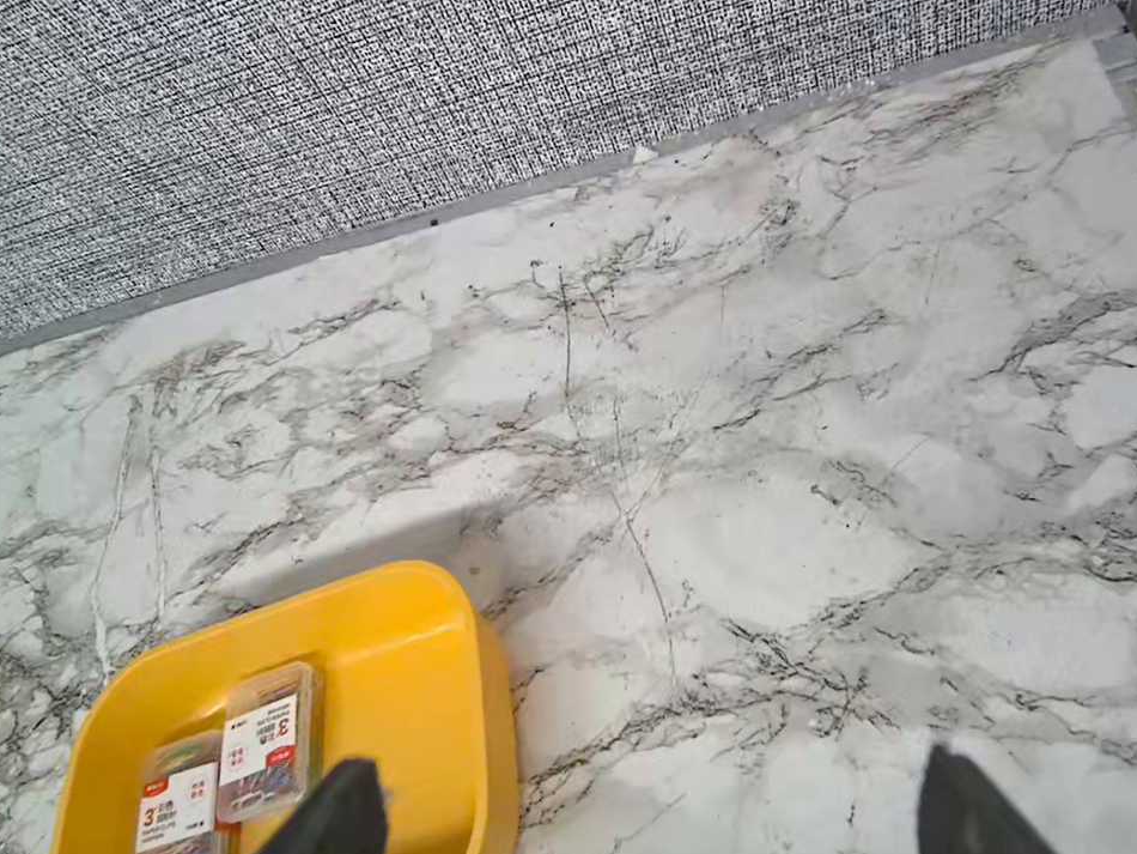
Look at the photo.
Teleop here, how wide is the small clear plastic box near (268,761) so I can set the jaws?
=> 5.4 cm
